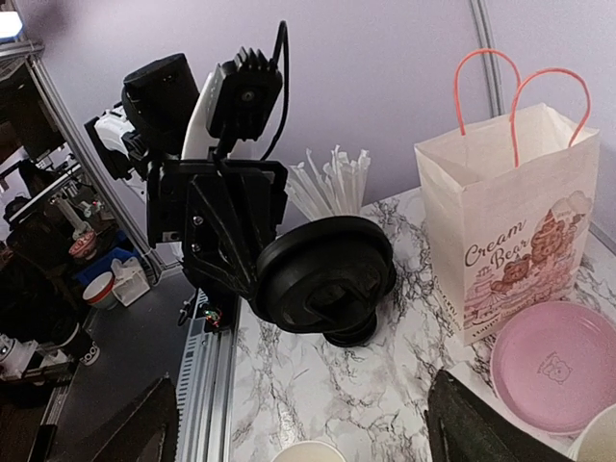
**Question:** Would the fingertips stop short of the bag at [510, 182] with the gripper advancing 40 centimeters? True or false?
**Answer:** False

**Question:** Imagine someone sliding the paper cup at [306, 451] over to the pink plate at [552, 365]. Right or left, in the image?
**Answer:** Right

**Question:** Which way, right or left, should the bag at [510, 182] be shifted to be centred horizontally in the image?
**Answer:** Left

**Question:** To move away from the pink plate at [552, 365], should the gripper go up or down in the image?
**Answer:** Up

